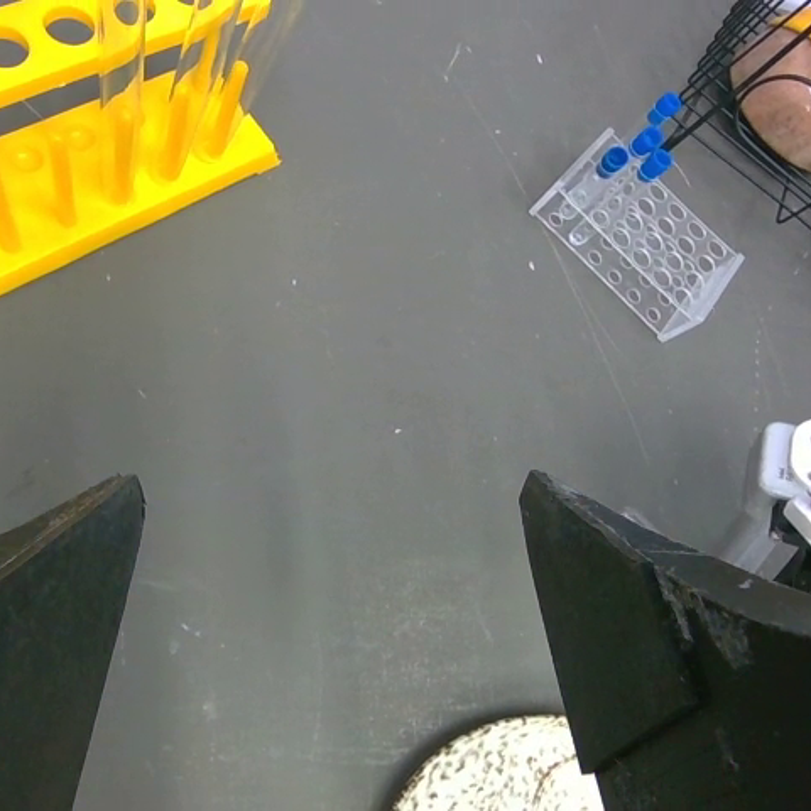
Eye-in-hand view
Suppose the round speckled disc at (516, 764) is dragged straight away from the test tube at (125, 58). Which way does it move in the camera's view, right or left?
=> right
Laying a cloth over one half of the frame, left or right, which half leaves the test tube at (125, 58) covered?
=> left
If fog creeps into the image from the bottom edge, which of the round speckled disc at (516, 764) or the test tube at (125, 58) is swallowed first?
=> the round speckled disc
